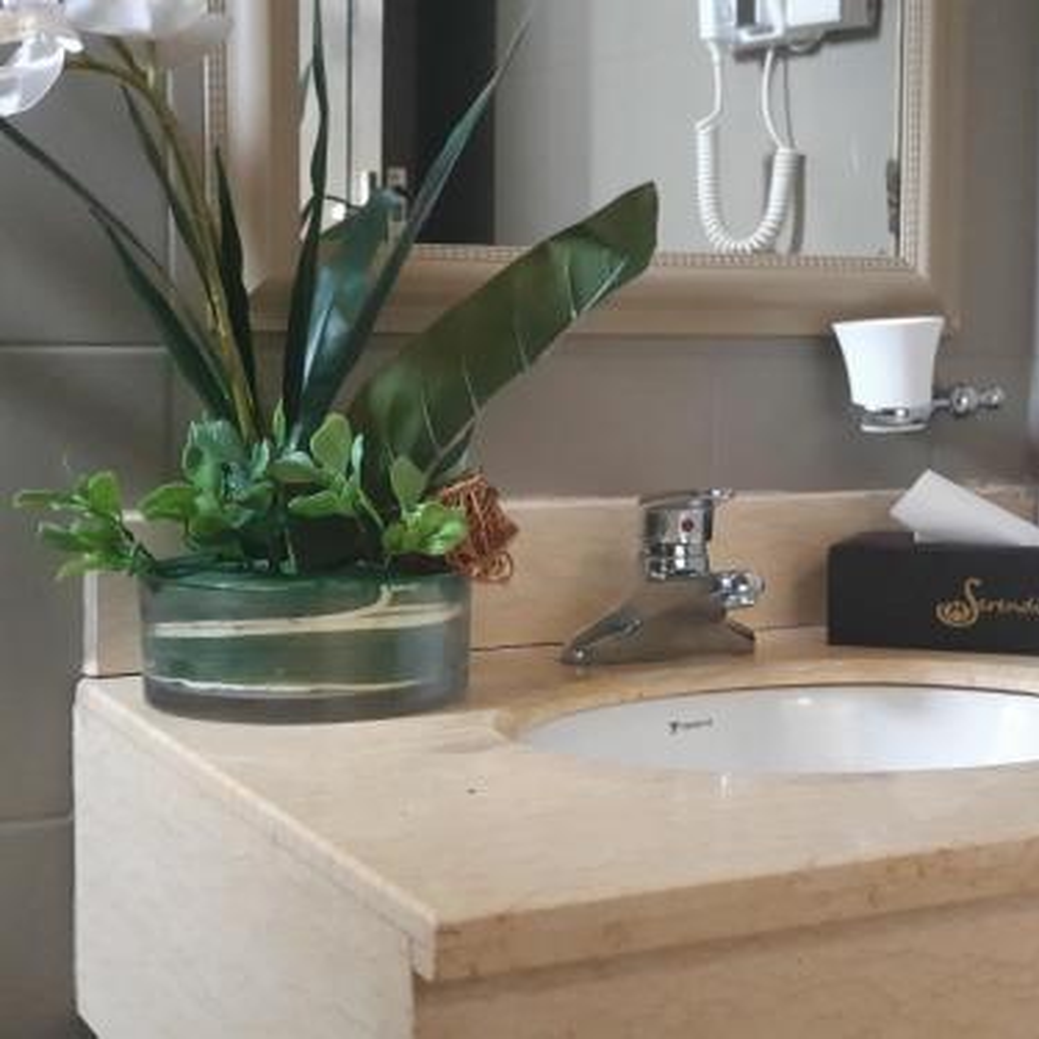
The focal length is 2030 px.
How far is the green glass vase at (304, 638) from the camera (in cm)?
101.6
